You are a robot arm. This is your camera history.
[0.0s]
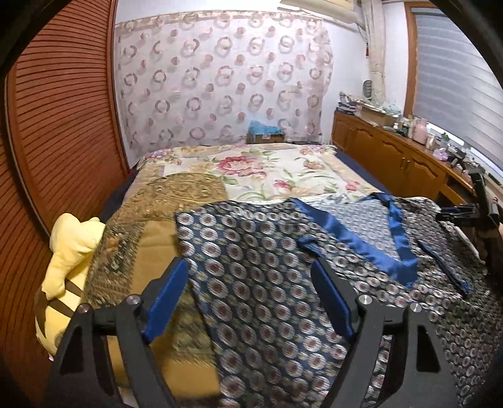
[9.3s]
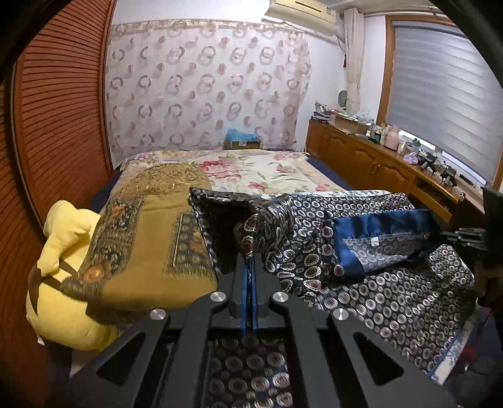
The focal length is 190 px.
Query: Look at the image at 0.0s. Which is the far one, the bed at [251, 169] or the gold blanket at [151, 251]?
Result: the bed
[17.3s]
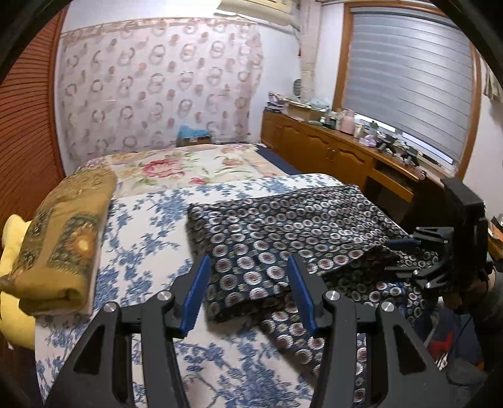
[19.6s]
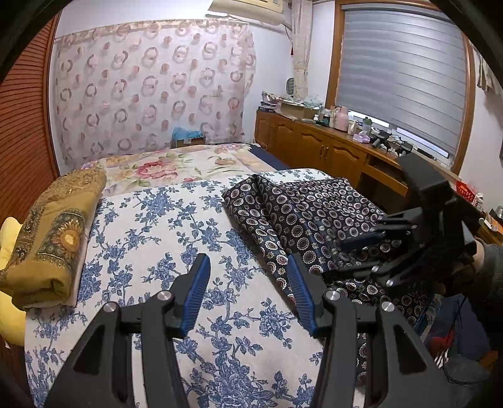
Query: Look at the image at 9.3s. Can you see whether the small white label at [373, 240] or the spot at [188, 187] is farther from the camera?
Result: the spot at [188, 187]
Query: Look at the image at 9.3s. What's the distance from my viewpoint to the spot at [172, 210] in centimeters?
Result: 22.9 centimeters
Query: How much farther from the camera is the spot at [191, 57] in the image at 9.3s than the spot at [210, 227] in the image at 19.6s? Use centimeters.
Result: 109.7 centimeters
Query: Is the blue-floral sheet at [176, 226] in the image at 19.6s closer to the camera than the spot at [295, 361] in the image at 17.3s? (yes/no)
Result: no
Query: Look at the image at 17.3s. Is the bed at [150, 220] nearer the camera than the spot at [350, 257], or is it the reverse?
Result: the spot at [350, 257]
